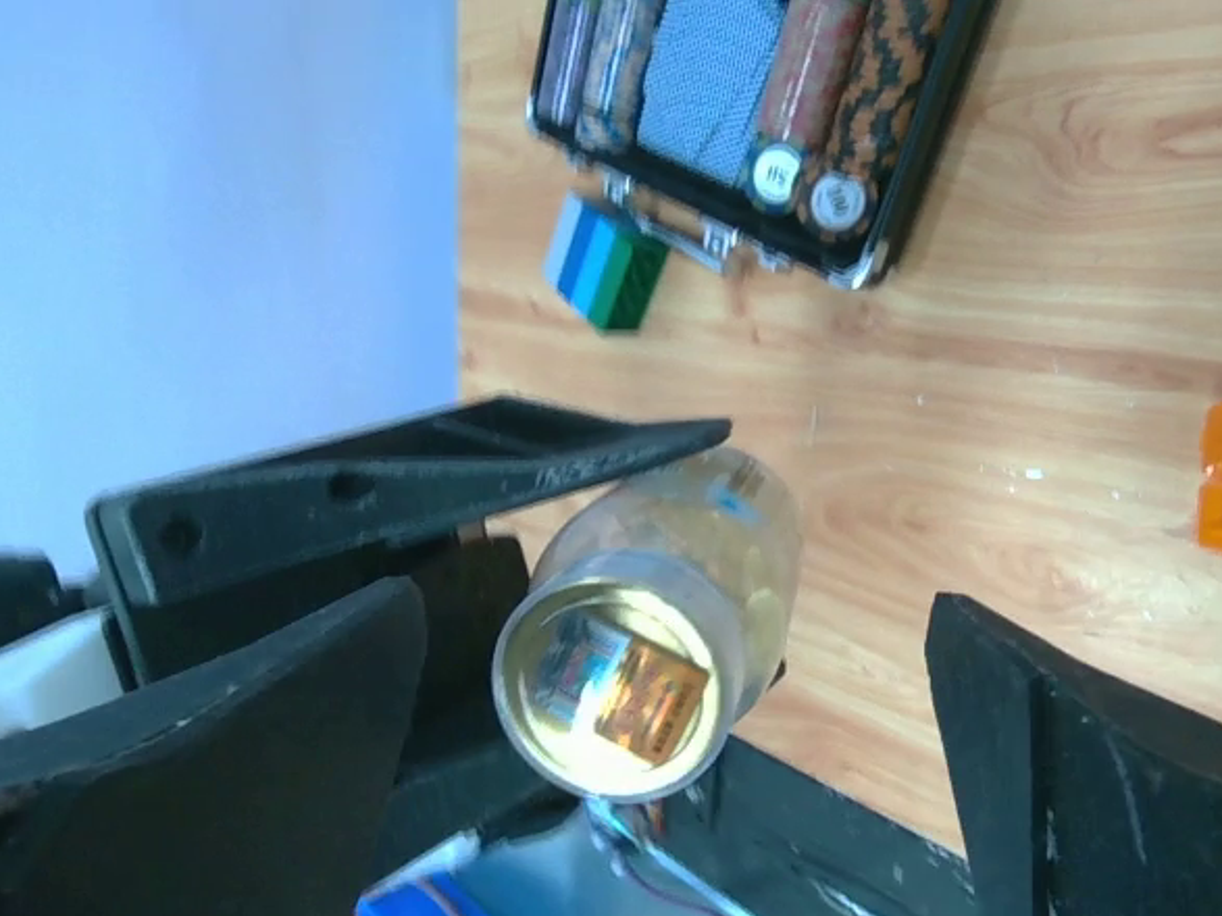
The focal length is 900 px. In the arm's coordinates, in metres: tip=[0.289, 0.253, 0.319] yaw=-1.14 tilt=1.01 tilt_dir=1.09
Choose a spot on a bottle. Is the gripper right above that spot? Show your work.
Bottle: at (646, 633)
Spot straight below the gripper: (671, 600)
Offset right in the image ≈ 0.004 m
Offset up in the image ≈ -0.003 m
Image right, in the arm's axes = (cos(yaw), sin(yaw)) = (cos(-1.14), sin(-1.14)) = (0.418, -0.909)
Image up, in the arm's axes = (-sin(yaw), cos(yaw)) = (0.909, 0.418)
Move = offset right × image right + offset up × image up = 0.004 × (0.418, -0.909) + (-0.003) × (0.909, 0.418) = (-0.001, -0.005) m
Target = tip + move = (0.289, 0.253) + (-0.001, -0.005) = (0.288, 0.248) m
Length of the move = √((-0.001)² + (-0.005)²) = 0.005 m
Lined up (within 0.02 m)? 0.005 < 0.02, so yes
